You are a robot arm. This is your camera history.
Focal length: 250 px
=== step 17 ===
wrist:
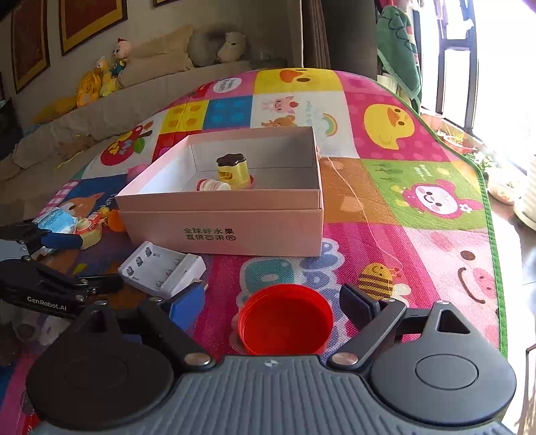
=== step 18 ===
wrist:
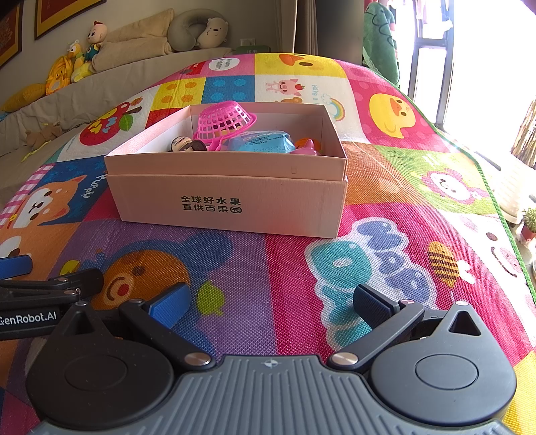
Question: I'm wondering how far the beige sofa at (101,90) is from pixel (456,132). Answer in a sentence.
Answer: The Euclidean distance from pixel (456,132) to the beige sofa at (101,90) measures 296.1cm.

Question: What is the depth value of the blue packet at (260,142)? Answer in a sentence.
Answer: The blue packet at (260,142) sits 22.7cm from the camera.

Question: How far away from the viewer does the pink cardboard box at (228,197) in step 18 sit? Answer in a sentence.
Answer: Along the camera's viewing axis, the pink cardboard box at (228,197) in step 18 is 18.2cm out.

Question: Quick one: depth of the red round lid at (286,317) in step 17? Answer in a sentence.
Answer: The red round lid at (286,317) in step 17 appears at a camera distance of 17.1cm.

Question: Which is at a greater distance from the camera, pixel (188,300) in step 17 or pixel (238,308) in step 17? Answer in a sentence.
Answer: When pixel (188,300) in step 17 and pixel (238,308) in step 17 are compared by camera distance, the farther is pixel (238,308) in step 17.

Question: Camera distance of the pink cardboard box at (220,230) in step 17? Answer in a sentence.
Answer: The pink cardboard box at (220,230) in step 17 sits 21.7cm from the camera.

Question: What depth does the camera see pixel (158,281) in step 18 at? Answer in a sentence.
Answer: The estimated depth of pixel (158,281) in step 18 from the camera is 16.2cm.

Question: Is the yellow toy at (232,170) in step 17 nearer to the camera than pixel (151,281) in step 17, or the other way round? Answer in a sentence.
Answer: Between pixel (151,281) in step 17 and the yellow toy at (232,170) in step 17, the one more in the foreground is pixel (151,281) in step 17.

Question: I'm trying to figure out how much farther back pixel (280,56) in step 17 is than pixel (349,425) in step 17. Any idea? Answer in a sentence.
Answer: The depth gap between pixel (349,425) in step 17 and the farther pixel (280,56) in step 17 is 109.8cm.

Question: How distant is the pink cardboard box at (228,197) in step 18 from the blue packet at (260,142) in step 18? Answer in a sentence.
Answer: The estimated distance from the pink cardboard box at (228,197) in step 18 to the blue packet at (260,142) in step 18 is 7.6cm.

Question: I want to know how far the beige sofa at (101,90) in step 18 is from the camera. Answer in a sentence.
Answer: The distance from the camera to the beige sofa at (101,90) in step 18 comes out to 93.9cm.

